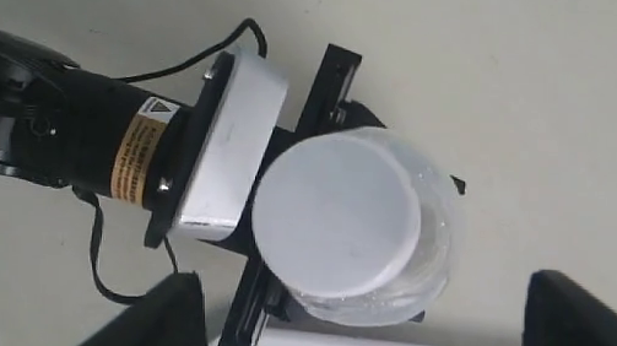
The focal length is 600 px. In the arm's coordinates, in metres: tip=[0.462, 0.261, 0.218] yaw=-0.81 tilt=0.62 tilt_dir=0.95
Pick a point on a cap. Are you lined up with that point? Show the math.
Cap: pixel (336, 217)
Spot straight below the gripper: (390, 312)
Error right in the image: about -0.008 m
Error up in the image: about 0.022 m
Image right, in the arm's axes = (cos(yaw), sin(yaw)) = (cos(-0.81), sin(-0.81)) = (0.689, -0.724)
Image up, in the arm's axes = (-sin(yaw), cos(yaw)) = (0.724, 0.689)
Move = error right * image right + error up * image up = -0.008 * (0.689, -0.724) + 0.022 * (0.724, 0.689) = (0.010, 0.021) m
New position = tip + move = (0.462, 0.261) + (0.010, 0.021) = (0.472, 0.282) m
Distance to move = sqrt(0.010^2 + 0.021^2) = 0.023 m
Lined up (within 0.02 m)? 0.023 >= 0.02, so no
